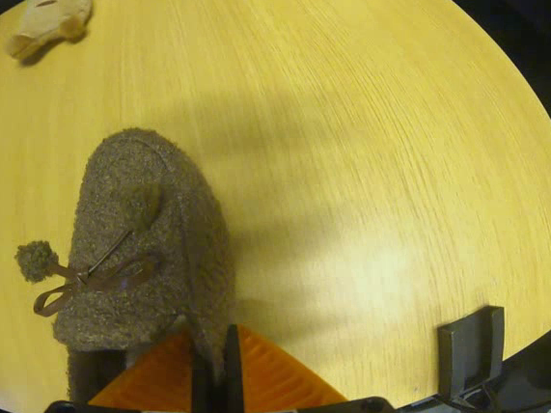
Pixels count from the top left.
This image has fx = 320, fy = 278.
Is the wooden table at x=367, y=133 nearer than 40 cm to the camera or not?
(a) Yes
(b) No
(a) Yes
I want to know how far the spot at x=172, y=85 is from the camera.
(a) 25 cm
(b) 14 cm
(a) 25 cm
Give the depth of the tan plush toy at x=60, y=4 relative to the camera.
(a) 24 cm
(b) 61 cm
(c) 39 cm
(a) 24 cm
